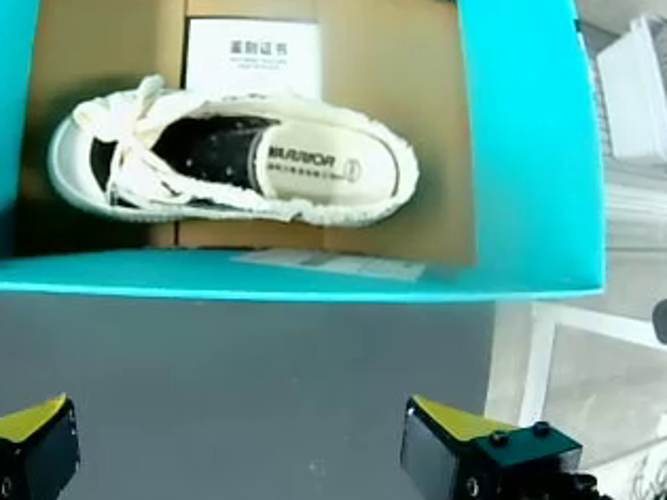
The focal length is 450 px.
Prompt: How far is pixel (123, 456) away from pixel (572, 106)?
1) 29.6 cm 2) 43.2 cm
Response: 2

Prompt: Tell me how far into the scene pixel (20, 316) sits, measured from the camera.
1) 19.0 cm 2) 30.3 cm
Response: 2

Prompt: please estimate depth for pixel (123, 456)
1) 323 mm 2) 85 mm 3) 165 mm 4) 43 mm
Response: 1

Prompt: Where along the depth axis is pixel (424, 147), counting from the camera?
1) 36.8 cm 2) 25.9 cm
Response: 1

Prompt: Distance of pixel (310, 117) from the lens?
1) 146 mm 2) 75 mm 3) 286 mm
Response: 3

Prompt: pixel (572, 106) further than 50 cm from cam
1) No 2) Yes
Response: 1

